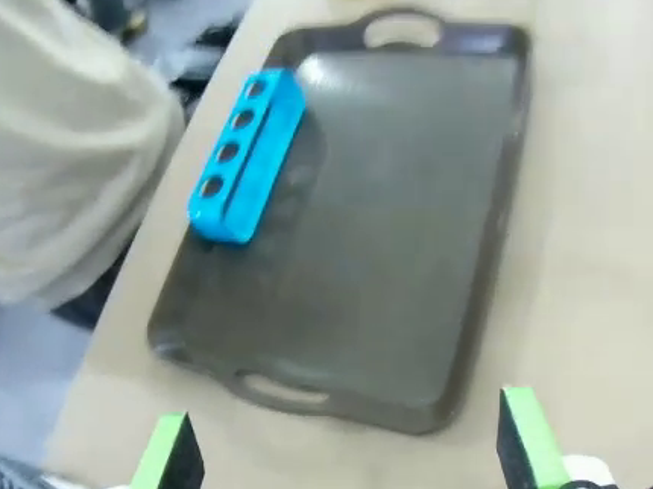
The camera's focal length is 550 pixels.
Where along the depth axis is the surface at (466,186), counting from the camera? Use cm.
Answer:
46.5 cm
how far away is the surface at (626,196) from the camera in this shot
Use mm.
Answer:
412 mm
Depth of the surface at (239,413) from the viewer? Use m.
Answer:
0.446 m
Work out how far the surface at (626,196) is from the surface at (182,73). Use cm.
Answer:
181.8 cm
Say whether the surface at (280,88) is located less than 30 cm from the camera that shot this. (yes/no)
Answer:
no
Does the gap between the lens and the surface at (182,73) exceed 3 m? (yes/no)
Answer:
no
